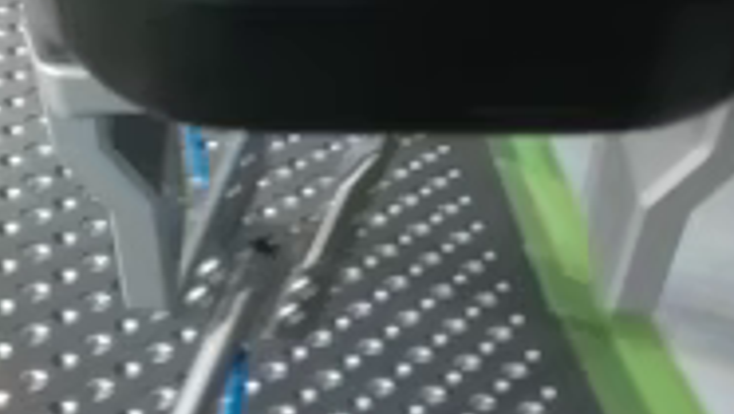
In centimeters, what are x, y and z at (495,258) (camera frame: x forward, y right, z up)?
(50.8, 5.4, -2.2)

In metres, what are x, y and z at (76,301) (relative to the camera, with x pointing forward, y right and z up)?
(0.386, -0.094, -0.031)

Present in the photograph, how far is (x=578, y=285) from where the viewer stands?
0.517 m

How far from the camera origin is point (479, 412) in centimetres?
42.2

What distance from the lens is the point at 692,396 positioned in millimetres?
483

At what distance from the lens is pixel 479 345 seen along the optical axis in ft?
1.496

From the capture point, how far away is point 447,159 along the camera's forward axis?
56.4 centimetres

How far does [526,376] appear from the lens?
1.474 feet

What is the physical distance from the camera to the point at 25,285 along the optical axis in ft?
1.256

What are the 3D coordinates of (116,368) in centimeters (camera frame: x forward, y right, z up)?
(37.0, -7.8, -5.1)

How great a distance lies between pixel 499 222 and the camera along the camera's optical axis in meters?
0.534

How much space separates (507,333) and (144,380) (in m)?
0.159

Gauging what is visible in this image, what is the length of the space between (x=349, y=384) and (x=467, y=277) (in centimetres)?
9.9

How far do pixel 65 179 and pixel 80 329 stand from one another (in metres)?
0.081

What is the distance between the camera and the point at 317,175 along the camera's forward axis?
508 millimetres
